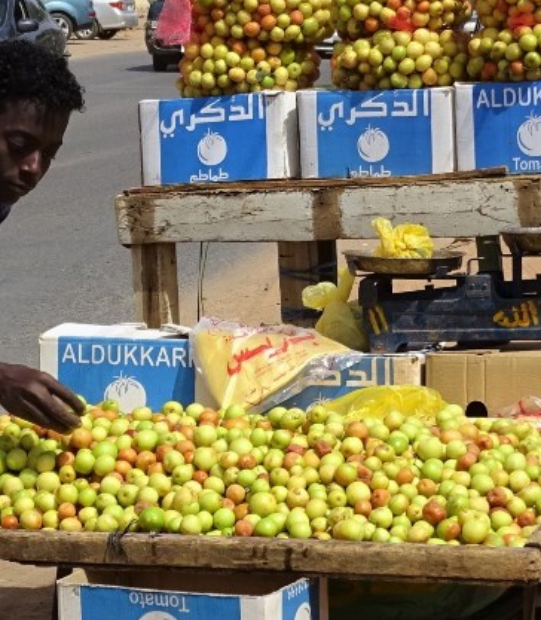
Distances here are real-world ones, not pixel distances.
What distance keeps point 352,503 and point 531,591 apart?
420 millimetres

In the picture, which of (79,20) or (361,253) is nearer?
(361,253)

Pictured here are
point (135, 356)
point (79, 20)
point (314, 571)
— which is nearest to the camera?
point (314, 571)

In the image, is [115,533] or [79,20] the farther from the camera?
[79,20]

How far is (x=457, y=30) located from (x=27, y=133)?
216 centimetres

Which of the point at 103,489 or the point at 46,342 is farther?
the point at 46,342

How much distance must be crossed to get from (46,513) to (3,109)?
89 centimetres

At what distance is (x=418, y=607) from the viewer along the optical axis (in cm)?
412

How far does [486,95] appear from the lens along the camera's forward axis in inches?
219

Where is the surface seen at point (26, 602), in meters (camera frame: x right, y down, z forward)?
(-0.83, 0.99, 6.14)

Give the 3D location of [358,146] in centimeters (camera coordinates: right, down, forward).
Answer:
(27, -51, 567)

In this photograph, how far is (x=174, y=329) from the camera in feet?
17.4

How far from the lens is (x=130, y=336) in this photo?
205 inches

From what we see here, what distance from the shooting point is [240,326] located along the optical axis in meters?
5.17

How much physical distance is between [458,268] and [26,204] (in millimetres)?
10483

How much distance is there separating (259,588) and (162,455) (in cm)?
42

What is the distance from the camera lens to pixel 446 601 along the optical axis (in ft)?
13.5

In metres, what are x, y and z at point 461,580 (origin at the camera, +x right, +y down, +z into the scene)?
(0.39, 0.55, 3.76)

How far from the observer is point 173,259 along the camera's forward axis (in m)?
5.97

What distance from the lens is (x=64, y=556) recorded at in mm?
3908

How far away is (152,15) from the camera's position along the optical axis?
34072mm

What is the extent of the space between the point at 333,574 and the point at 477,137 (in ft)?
7.06

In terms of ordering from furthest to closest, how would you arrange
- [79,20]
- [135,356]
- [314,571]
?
[79,20]
[135,356]
[314,571]
